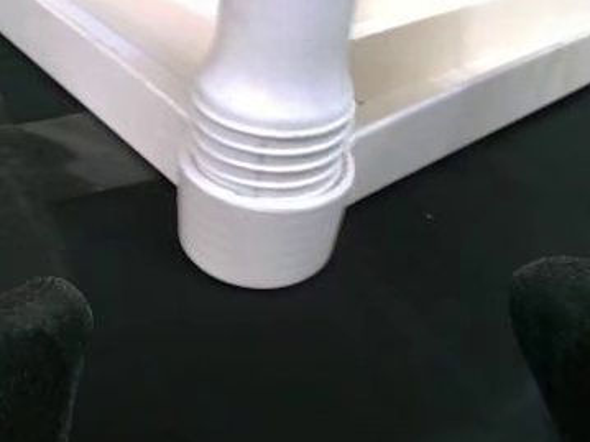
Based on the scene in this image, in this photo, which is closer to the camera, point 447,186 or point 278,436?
point 278,436

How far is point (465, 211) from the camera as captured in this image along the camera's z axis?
244 millimetres

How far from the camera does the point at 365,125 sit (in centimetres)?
22.7

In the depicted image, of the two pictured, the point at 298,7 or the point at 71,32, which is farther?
the point at 71,32

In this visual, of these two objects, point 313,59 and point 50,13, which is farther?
point 50,13

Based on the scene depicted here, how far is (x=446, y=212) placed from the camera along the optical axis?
24.1cm

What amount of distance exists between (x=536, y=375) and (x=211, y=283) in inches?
4.51

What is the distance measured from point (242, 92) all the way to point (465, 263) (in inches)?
3.86

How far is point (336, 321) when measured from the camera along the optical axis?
191mm

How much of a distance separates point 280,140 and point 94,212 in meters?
0.076

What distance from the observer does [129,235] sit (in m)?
0.208

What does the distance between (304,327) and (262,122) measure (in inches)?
2.30

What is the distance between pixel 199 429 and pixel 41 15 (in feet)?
0.622

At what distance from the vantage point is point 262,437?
15.8 centimetres

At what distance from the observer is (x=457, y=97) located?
0.262 meters

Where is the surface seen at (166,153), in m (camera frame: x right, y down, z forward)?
(-0.044, -0.023, 0.228)

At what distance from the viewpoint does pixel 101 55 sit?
24.2cm

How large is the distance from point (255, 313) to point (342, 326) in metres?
0.025

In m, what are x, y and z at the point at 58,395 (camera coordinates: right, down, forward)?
(-0.030, 0.022, 0.084)

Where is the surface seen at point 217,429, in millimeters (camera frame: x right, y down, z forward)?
(-18, 50, 158)

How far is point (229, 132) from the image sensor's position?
6.84 inches
